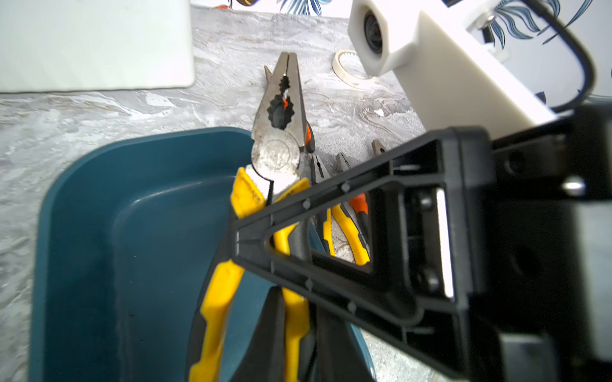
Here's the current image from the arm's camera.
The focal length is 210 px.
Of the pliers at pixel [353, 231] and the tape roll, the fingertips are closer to the pliers.
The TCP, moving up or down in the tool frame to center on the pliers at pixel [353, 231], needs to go 69 mm down.
